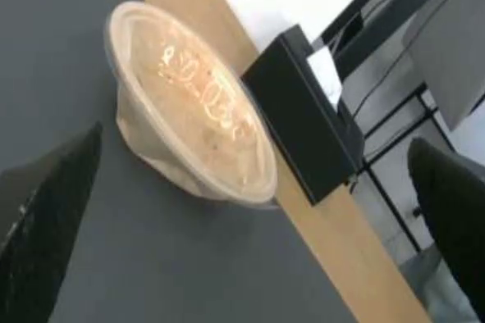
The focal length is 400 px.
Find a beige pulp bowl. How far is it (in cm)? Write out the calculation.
Pixel: (189, 119)
Edges: (135, 153), (231, 71)
Size in pixels = sqrt((231 - 135)**2 + (153 - 71)**2) = 126 px
Real size ~ 13.9 cm
Distance = focal length * real size / size in pixels = 400 * 13.9 / 126 = 44.1 cm
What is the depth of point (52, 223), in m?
0.10
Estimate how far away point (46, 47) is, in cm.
37.4
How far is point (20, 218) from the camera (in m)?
0.09
